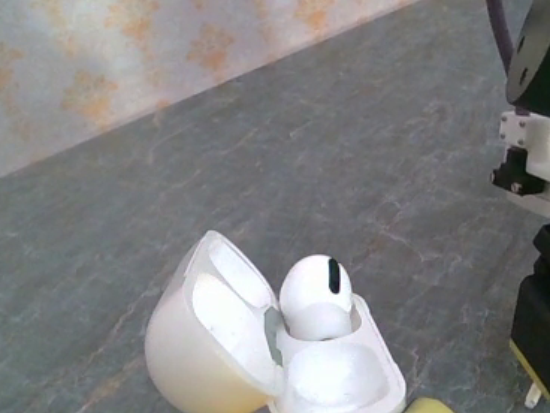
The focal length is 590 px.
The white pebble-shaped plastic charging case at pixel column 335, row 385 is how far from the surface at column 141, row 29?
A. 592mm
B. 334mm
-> A. 592mm
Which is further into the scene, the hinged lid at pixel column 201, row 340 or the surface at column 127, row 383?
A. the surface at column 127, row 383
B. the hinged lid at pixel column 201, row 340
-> A. the surface at column 127, row 383
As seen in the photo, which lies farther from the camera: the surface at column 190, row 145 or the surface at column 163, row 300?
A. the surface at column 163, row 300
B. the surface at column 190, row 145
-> B. the surface at column 190, row 145
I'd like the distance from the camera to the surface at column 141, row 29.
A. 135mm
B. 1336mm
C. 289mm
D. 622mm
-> D. 622mm
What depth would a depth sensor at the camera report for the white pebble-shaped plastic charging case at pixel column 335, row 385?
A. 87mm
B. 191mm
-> A. 87mm
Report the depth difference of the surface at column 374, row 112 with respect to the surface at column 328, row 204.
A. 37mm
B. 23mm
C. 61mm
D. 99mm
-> D. 99mm
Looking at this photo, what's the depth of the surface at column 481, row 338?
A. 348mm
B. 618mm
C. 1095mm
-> A. 348mm
